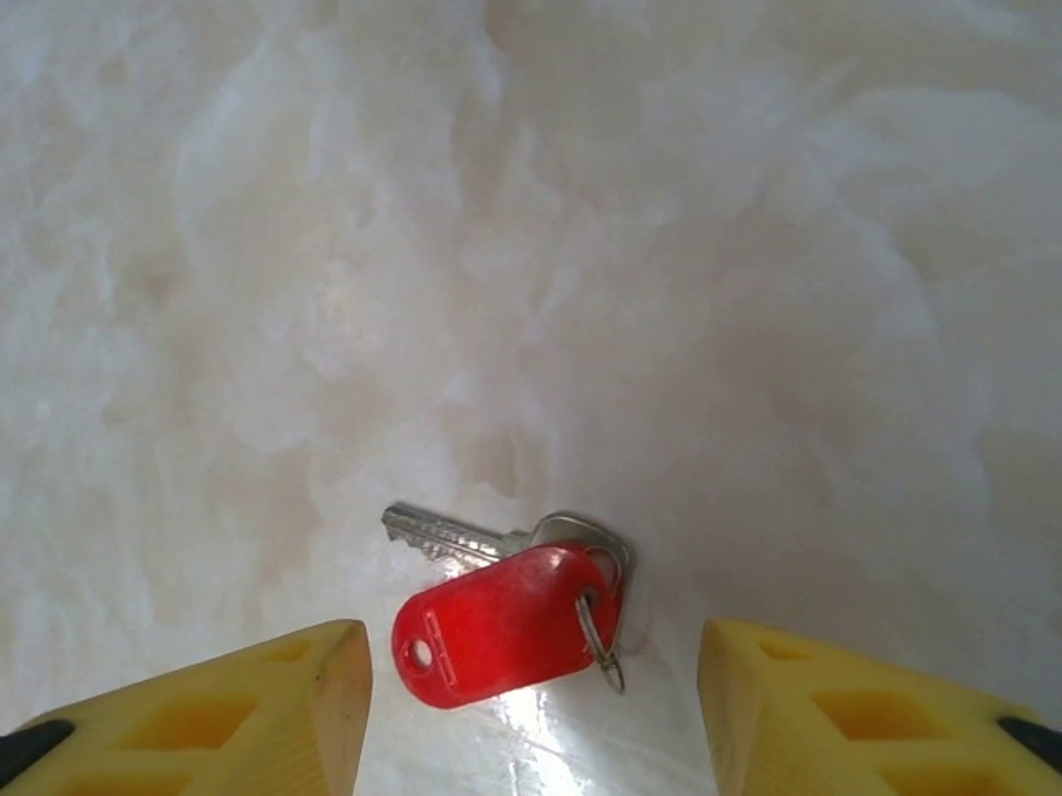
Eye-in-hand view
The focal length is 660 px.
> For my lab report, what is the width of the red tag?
0.021 m
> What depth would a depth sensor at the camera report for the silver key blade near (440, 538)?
0.130 m
